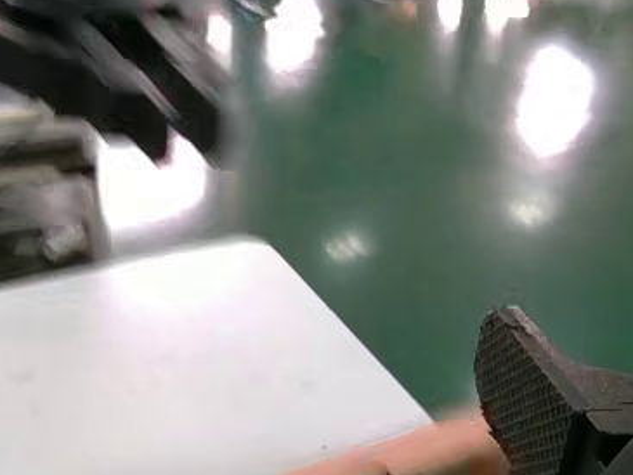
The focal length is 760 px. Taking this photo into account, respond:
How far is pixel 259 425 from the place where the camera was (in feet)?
2.792

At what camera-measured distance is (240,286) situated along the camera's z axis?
3.590 ft

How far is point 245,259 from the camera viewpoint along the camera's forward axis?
3.823 feet

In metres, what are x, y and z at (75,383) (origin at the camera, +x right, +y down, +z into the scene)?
(-0.296, 0.180, 0.887)

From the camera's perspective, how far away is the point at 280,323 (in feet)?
3.369

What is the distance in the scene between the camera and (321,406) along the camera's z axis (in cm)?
88.7

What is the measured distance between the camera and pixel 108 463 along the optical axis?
780 mm

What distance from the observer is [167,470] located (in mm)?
779

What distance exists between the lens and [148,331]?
3.234 ft

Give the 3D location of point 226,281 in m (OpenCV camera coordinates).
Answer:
(-0.135, 0.065, 1.104)

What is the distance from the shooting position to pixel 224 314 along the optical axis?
3.394ft
